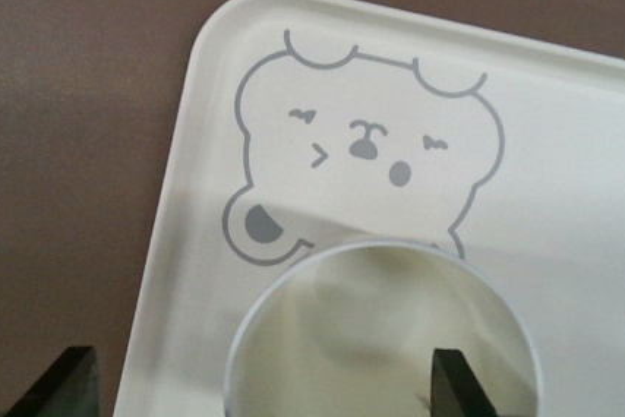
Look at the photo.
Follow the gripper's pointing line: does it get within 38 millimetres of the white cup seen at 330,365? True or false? True.
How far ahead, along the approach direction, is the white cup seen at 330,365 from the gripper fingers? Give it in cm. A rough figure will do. Approximately 4 centimetres.
